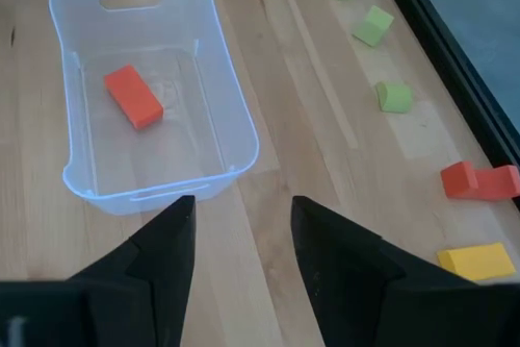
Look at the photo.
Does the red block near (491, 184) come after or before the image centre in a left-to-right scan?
after
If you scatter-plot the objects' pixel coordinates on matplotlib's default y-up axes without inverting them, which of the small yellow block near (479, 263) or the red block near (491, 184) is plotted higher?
the small yellow block
